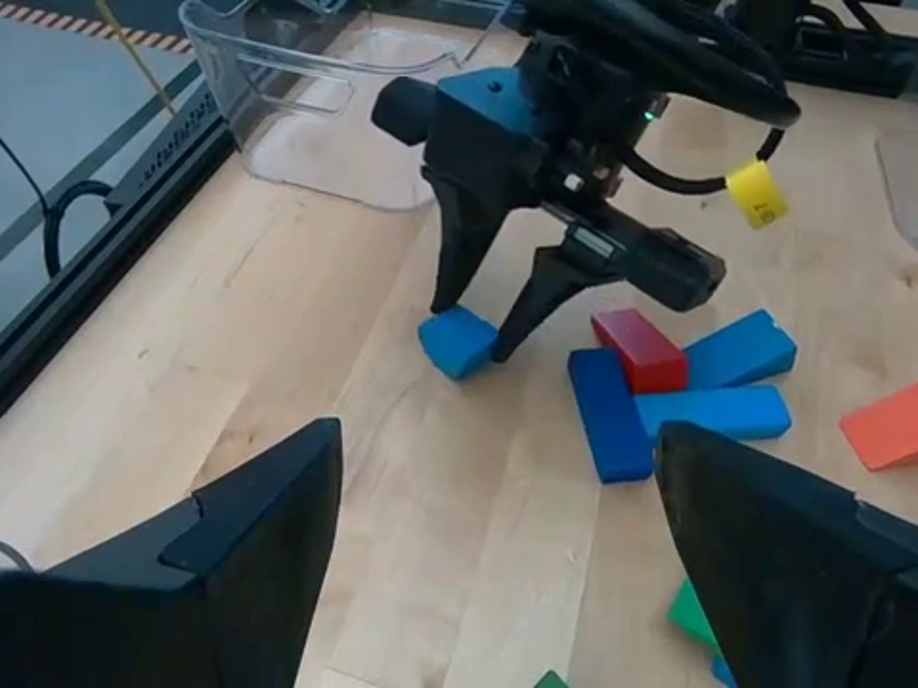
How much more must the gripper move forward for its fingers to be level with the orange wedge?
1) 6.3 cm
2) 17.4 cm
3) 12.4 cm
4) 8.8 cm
2)
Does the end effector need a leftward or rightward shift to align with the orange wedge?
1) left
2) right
2)
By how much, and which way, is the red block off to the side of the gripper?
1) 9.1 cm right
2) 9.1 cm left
1)
